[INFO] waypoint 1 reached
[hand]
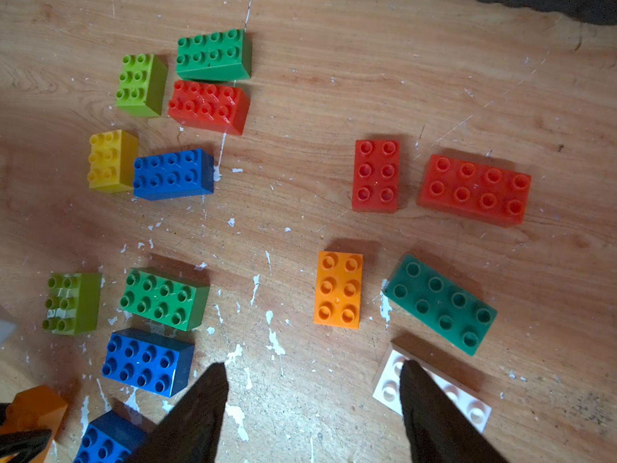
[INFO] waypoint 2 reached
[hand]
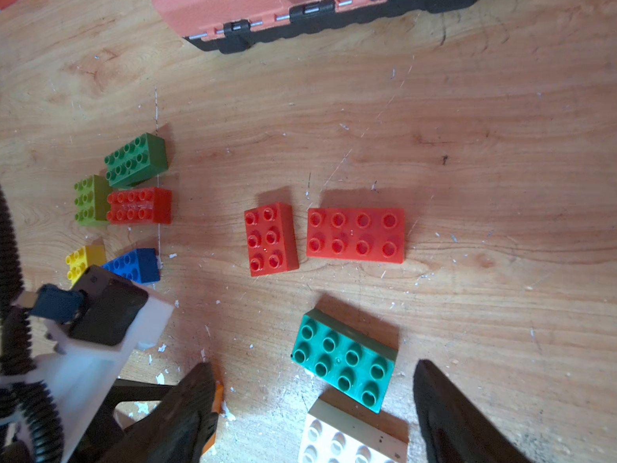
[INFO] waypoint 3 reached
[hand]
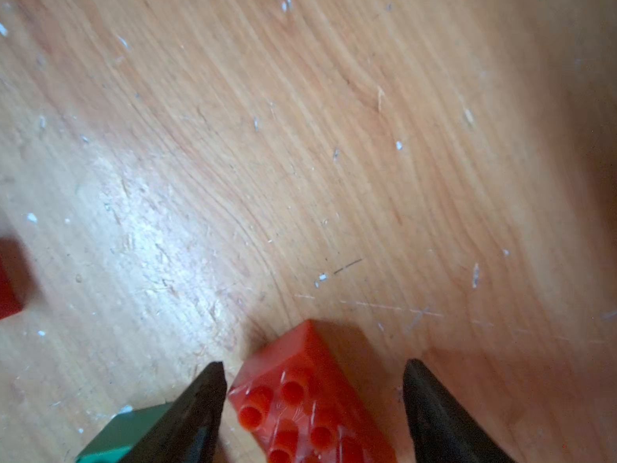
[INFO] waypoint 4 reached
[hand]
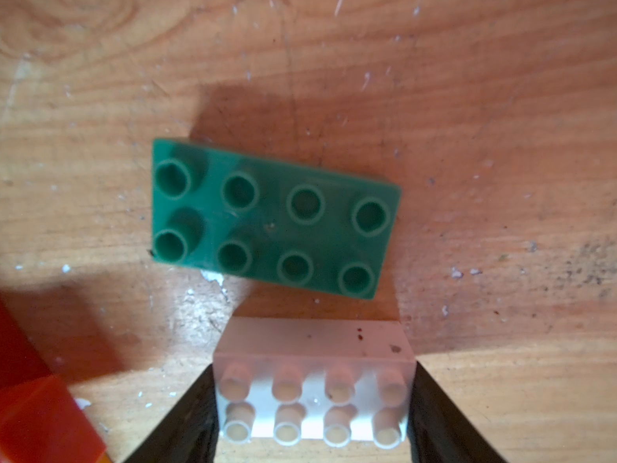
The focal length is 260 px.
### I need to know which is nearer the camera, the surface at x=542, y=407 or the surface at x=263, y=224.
The surface at x=263, y=224

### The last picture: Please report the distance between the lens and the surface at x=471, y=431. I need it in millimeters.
66 millimetres

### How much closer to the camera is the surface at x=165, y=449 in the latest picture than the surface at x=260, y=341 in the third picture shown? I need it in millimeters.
48 millimetres

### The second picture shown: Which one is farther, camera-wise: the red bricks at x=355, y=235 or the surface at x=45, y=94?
The surface at x=45, y=94

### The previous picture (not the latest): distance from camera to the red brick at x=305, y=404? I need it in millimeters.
87 millimetres

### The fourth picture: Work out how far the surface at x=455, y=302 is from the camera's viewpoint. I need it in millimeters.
98 millimetres

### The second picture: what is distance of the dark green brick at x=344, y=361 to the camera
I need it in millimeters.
169 millimetres

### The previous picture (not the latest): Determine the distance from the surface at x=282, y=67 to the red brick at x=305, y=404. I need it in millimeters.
109 millimetres

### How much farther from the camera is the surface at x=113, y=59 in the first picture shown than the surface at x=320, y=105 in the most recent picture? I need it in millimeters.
205 millimetres

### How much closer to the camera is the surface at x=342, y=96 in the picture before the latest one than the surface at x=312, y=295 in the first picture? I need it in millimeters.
113 millimetres

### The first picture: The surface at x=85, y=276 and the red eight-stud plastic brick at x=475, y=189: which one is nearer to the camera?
The red eight-stud plastic brick at x=475, y=189

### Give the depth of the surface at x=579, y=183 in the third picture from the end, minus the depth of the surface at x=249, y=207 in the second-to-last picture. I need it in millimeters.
34 millimetres

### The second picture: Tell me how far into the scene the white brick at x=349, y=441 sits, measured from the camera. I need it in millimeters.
166 millimetres

